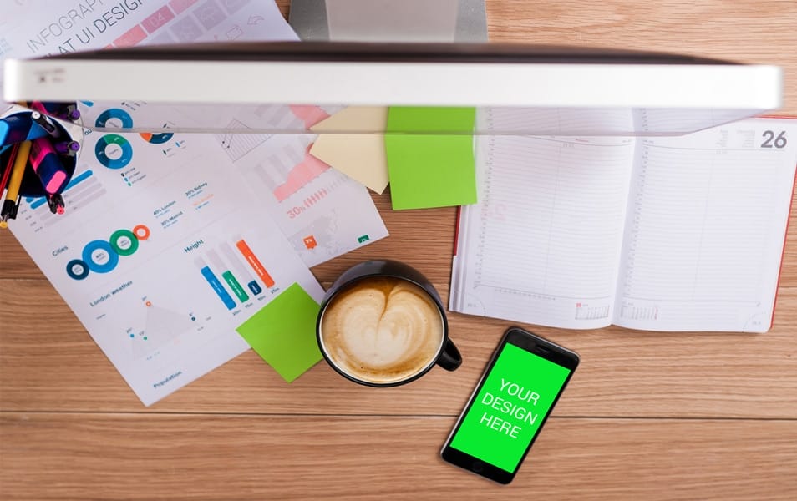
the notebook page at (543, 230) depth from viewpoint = 78.6 centimeters.
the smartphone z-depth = 81.4 centimeters.
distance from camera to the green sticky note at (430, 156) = 77.5 centimeters.
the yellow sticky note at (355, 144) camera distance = 77.3 centimeters.
